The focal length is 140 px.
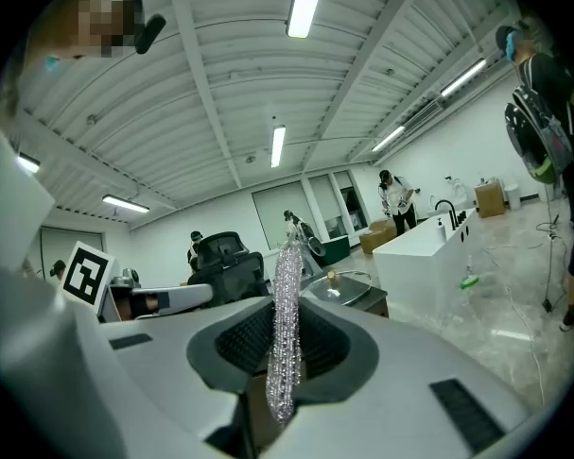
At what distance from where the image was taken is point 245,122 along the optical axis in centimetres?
186.6

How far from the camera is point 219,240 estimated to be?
0.86m

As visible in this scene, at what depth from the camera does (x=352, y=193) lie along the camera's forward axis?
457.1cm

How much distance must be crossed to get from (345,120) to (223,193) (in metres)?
3.44

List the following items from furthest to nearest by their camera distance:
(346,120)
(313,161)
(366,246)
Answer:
(313,161) > (366,246) > (346,120)

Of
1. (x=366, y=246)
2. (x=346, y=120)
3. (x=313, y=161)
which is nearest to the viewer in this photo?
(x=346, y=120)

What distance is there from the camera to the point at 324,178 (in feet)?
14.71

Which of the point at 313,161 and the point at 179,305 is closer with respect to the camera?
the point at 179,305

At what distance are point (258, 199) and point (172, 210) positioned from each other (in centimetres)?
249.0

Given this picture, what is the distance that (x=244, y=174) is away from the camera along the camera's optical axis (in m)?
3.46

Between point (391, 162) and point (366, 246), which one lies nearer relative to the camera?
point (366, 246)

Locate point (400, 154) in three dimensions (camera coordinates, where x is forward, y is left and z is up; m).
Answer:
(3.551, -3.664, 2.427)

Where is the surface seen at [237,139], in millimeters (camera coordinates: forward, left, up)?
(2177, 863, 1576)

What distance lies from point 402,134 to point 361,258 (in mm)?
3787

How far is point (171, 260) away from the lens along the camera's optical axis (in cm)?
332.7

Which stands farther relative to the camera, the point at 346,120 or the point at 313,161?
the point at 313,161

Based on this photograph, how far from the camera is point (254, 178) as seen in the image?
149.81 inches

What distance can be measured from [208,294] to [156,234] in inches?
191.07

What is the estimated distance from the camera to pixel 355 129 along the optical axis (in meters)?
2.81

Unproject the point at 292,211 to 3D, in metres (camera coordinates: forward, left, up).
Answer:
(4.191, -0.167, 0.548)

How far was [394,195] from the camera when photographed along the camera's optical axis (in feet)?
7.13

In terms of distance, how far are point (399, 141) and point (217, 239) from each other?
206.62 inches

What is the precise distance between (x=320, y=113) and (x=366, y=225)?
147.89 inches
